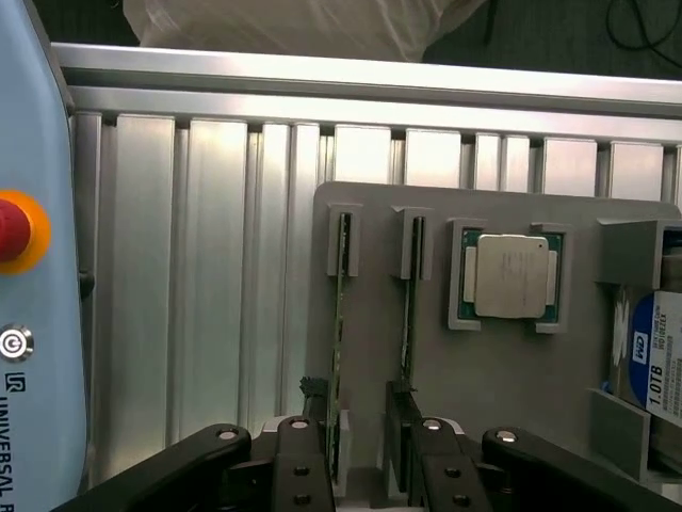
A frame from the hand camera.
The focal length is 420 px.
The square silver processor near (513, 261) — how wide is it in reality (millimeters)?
37 millimeters

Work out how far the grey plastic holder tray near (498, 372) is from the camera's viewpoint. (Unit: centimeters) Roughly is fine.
23 centimeters

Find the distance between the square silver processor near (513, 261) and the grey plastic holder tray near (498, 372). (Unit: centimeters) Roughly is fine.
6 centimeters

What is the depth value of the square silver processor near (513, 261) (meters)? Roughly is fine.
0.22 meters

